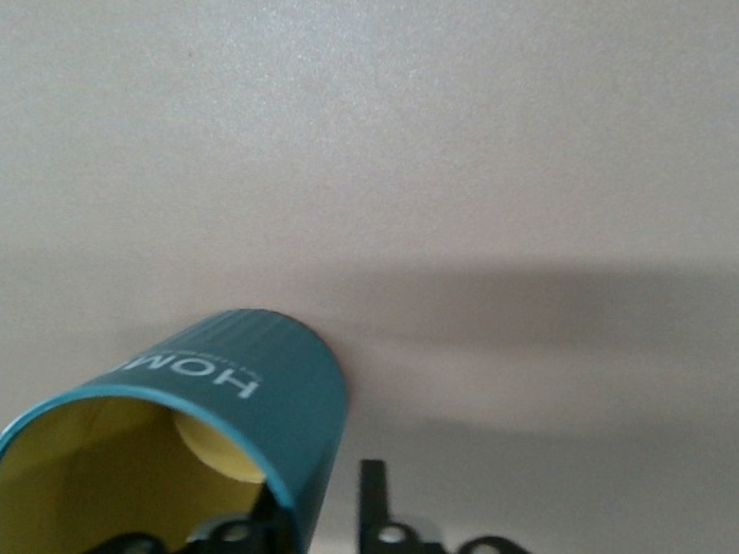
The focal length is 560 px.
> Give me the range from the camera to the cup at (x=172, y=463). Answer in centimeters. Just the number.
20.6
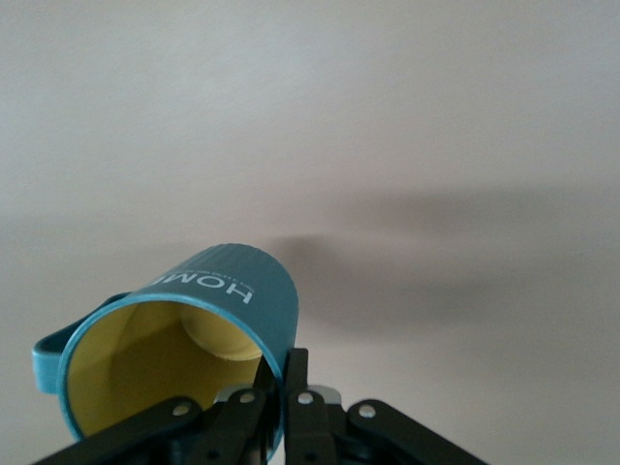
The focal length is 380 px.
> Give me the range from the camera to the point at (x=308, y=202). Answer in centimeters. Just the number.
29.8
